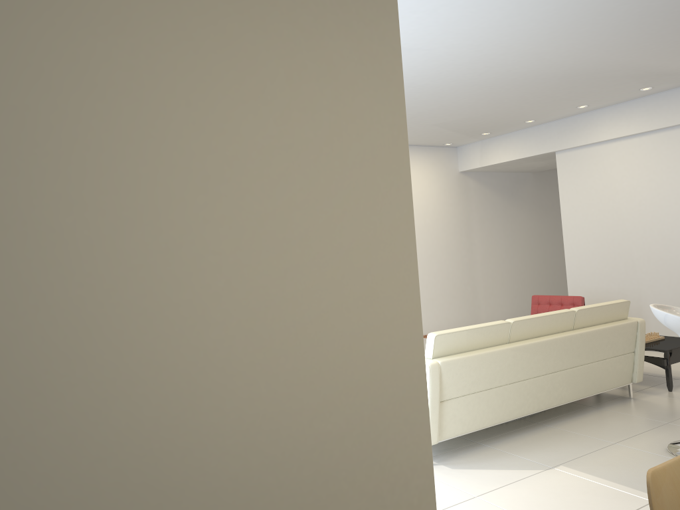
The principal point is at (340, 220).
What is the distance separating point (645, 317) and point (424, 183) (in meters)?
3.83

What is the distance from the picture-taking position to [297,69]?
6.27 feet

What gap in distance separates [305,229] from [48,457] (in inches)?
36.6

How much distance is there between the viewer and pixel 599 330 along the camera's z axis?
503 cm

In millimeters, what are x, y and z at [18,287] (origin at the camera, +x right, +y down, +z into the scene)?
(-792, 165, 1446)

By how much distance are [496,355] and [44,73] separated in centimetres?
371

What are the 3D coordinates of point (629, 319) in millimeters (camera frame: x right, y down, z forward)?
(2656, 907, 5400)

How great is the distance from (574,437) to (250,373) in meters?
3.65

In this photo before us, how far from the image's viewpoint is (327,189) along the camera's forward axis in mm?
1935

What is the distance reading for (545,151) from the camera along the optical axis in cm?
861

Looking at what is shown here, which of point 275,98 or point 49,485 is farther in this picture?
point 275,98

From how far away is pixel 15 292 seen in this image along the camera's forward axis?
1442 mm

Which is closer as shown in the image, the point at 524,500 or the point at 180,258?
the point at 180,258

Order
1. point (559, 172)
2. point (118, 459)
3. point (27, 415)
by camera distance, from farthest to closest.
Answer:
point (559, 172)
point (118, 459)
point (27, 415)

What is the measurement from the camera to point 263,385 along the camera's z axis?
1.76 meters

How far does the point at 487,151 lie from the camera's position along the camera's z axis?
9586 mm

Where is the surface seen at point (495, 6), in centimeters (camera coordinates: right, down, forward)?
(110, -151, 415)

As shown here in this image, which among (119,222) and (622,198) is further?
(622,198)

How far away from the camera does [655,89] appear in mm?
7002

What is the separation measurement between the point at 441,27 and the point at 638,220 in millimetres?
4548

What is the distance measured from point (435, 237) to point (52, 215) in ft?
28.2

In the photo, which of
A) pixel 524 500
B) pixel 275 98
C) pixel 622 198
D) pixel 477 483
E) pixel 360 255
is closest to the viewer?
pixel 275 98

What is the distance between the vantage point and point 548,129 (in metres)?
8.56
